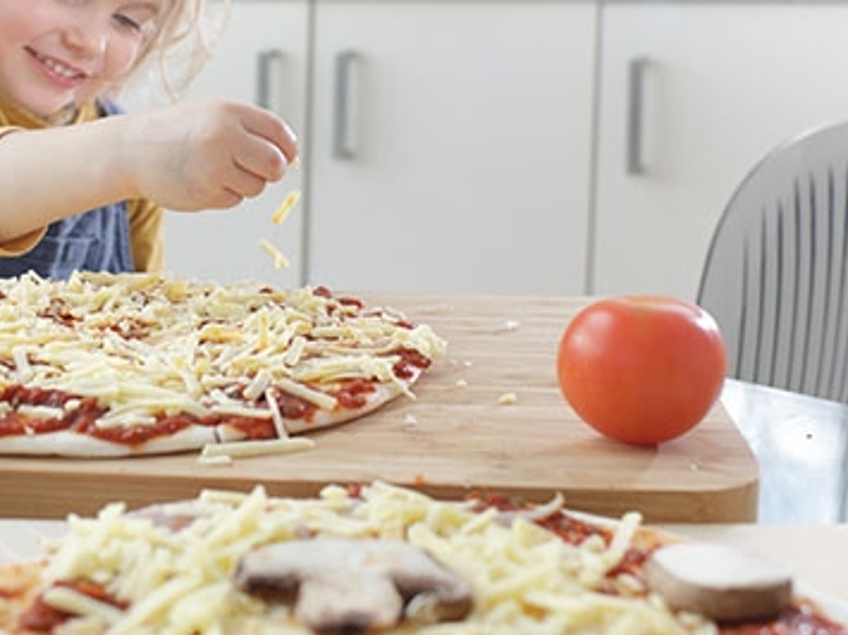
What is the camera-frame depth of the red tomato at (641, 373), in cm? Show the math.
Edges: (556, 372), (727, 372)
Actual span across the line of sight ≈ 10.5 cm
Apparent span = 727 - 556 = 171 px
Focal length ≈ 1640 px
Depth = focal length × actual span / apparent span = 1640 × 10.5 / 171 = 100.7 cm
